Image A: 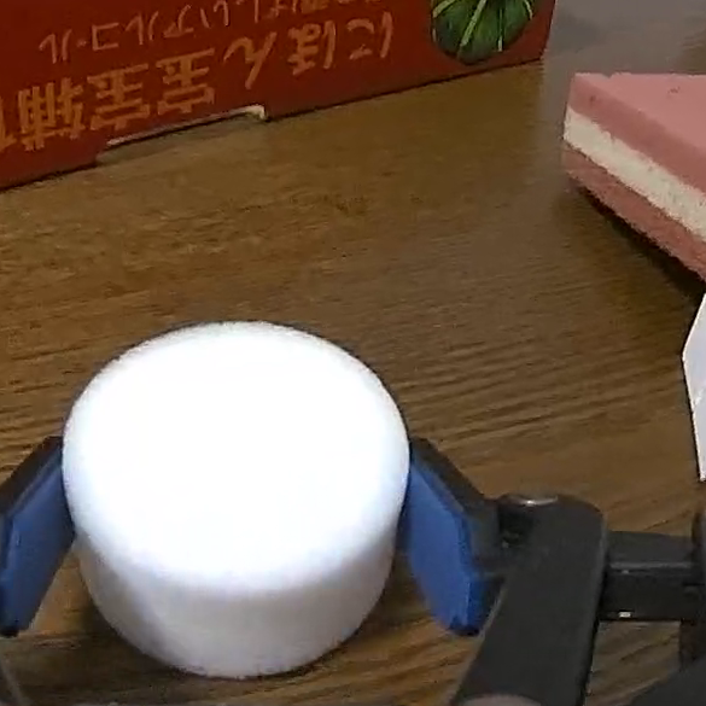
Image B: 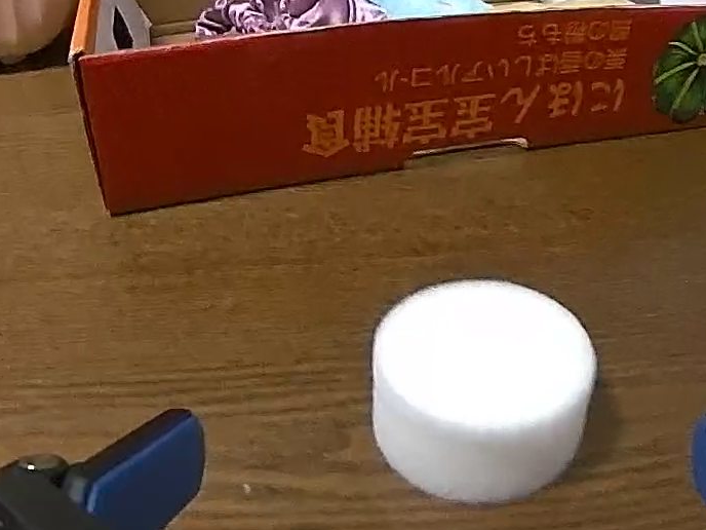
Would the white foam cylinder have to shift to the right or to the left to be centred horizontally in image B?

Left.

